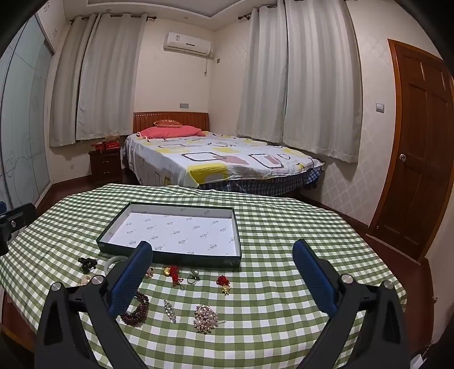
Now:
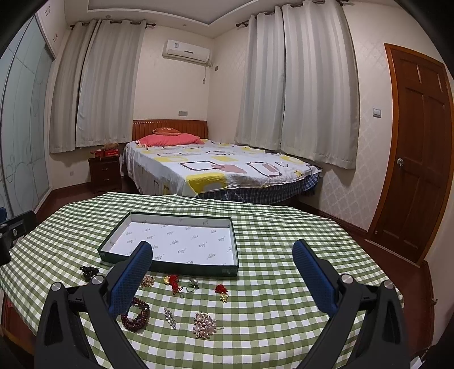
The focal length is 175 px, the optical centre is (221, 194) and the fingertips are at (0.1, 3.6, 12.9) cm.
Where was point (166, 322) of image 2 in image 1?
[166, 315]
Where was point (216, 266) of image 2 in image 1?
[218, 256]
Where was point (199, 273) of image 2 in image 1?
[200, 264]
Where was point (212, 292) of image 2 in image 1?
[214, 283]
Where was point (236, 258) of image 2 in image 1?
[238, 249]
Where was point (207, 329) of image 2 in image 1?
[208, 322]
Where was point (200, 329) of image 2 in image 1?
[201, 323]
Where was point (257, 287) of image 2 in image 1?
[260, 278]
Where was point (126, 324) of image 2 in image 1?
[124, 318]
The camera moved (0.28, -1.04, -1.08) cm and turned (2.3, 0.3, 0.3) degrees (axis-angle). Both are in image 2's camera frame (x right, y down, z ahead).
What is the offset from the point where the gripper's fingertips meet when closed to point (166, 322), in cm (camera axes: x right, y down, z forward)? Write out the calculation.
Same point in image 1: (166, 315)
Lens distortion: too large to triangulate
Estimated depth ≈ 22.4 cm
Right of the camera ≈ -9.2 cm
Down from the camera ≈ 21.5 cm
Offset = (right, down, depth) − fingertips = (-9.2, 21.5, 22.4) − (0.1, 3.6, 12.9) = (-9.3, 17.9, 9.5) cm
Between the fingers? no
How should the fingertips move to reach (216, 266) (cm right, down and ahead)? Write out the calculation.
Same point in image 1: (218, 256)
Lens distortion: small
With the camera's turn undone = (218, 256) rotated by (-2.3, -0.3, -0.3) degrees = (217, 264)
Parallax in y = 264 − 266 = -2 px, too small to triangulate
Estimated depth ≈ 32.8 cm
Right of the camera ≈ -1.0 cm
Down from the camera ≈ 14.3 cm
Offset = (right, down, depth) − fingertips = (-1.0, 14.3, 32.8) − (0.1, 3.6, 12.9) = (-1.1, 10.7, 19.9) cm
Between the fingers? no
